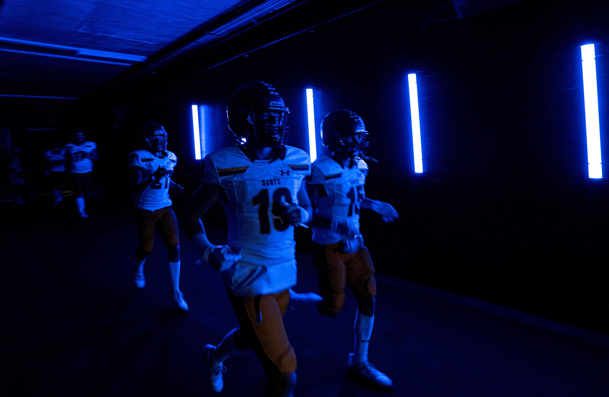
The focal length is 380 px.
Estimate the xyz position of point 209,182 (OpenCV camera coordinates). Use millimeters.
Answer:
(-465, -80, 1867)

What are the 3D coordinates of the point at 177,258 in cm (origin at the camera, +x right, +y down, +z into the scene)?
(-134, 63, 402)

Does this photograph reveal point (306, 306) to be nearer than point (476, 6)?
Yes

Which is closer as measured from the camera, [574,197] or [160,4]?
[574,197]

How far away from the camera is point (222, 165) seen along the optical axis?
1.84 meters

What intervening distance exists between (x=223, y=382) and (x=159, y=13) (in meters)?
5.24

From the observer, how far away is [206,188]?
1898 millimetres

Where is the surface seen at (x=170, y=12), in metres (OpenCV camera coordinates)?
(-1.98, -2.74, 5.62)

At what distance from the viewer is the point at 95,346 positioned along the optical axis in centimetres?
333

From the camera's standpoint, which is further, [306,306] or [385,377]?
[385,377]

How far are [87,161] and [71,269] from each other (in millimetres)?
5532

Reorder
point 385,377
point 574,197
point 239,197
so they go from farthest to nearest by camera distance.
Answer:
point 574,197, point 385,377, point 239,197

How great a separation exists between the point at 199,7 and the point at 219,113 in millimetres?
2698

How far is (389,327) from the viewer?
11.7 feet

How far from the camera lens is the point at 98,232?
328 inches

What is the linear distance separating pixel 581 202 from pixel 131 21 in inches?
252

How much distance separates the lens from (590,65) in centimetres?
309

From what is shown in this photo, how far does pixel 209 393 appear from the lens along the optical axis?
262 centimetres

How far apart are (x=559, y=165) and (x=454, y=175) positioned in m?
0.98

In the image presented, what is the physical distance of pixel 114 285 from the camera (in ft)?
16.3

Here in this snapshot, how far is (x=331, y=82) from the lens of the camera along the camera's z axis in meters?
5.39

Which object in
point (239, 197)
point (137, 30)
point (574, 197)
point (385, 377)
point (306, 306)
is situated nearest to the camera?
point (239, 197)

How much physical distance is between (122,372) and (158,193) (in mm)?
1836
